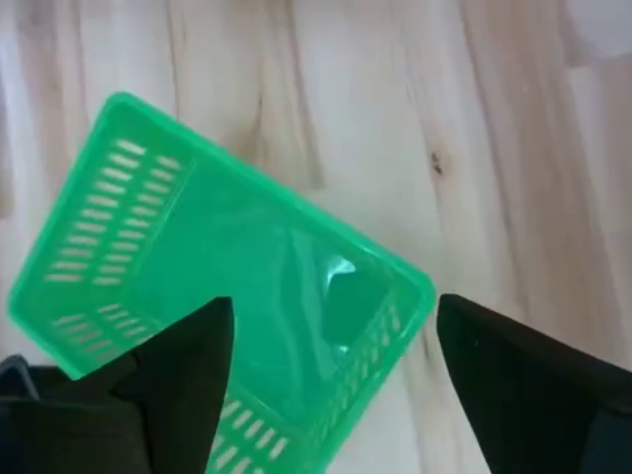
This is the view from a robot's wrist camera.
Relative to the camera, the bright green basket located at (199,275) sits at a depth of 21.8 centimetres.
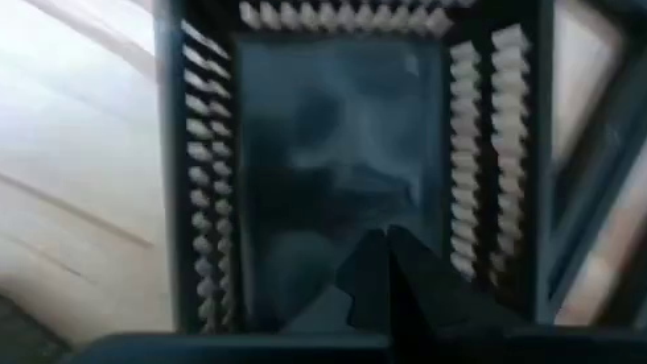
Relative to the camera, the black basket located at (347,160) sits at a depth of 17.2 centimetres.
